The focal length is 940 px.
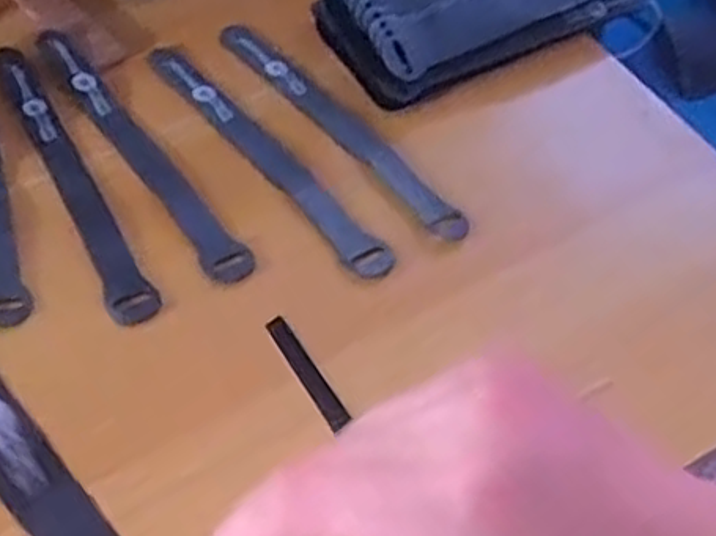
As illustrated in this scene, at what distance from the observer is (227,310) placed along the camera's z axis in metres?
0.465

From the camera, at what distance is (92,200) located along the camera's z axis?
49.9cm

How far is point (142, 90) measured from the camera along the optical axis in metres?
0.556

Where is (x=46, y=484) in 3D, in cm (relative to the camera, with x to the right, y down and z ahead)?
(-9.0, 6.2, 26.1)

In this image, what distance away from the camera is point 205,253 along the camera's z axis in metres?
0.485

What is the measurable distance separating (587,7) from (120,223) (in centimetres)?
33.8

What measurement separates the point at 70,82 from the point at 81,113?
0.025 m

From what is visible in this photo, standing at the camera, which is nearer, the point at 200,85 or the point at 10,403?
the point at 10,403

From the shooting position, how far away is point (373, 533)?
0.201 m

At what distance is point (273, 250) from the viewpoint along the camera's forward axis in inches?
19.25

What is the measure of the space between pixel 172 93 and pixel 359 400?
232mm

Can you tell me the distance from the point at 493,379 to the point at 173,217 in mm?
308

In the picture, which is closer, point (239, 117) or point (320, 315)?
point (320, 315)

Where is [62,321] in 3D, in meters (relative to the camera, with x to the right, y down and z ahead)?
(-0.145, 0.026, 0.451)

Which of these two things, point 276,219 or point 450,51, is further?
point 450,51

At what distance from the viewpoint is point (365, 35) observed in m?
0.553

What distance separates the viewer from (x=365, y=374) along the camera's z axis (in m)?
0.443

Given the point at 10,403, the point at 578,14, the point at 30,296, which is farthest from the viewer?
the point at 578,14

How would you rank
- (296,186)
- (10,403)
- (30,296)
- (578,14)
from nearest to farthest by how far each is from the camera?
(10,403), (30,296), (296,186), (578,14)

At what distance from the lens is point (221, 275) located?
1.568ft

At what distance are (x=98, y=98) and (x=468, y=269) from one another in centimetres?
24.0

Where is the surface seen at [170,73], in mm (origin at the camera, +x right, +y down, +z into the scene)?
(-113, -116, 567)

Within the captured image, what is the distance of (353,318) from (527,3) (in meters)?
0.244
